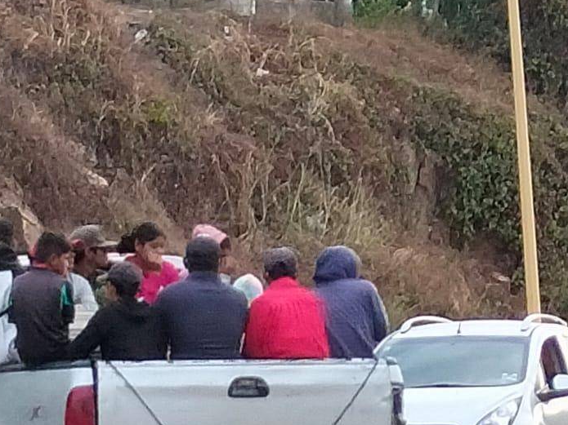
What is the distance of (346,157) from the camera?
1787 inches

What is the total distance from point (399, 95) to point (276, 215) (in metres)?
5.36

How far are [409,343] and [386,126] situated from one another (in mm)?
25048

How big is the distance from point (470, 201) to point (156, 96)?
7501 millimetres

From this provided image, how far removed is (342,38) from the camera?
48.7 meters

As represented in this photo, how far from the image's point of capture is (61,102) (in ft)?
135

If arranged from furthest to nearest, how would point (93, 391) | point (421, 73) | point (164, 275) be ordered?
point (421, 73), point (164, 275), point (93, 391)

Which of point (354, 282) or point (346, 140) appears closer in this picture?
point (354, 282)

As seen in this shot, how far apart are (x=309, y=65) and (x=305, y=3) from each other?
429cm

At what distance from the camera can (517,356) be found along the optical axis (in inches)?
834

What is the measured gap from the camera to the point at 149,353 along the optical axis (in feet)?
45.9

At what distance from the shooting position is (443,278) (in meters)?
44.2

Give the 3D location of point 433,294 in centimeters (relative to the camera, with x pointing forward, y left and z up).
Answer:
(4340, -254, -139)

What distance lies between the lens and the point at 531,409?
20.4 metres

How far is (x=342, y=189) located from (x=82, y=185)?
6.81 meters

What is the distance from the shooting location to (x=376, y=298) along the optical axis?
16.8 meters

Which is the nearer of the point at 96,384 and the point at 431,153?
the point at 96,384

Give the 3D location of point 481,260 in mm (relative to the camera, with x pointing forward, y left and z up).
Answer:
(47101, -3647, -890)

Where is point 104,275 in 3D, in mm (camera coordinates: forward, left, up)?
(15441, 1090, -381)

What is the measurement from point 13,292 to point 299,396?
1.67 metres

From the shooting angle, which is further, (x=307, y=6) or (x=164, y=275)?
(x=307, y=6)

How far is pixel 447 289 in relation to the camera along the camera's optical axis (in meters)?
44.0

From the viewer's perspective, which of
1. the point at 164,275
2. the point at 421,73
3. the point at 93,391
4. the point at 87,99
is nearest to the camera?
the point at 93,391
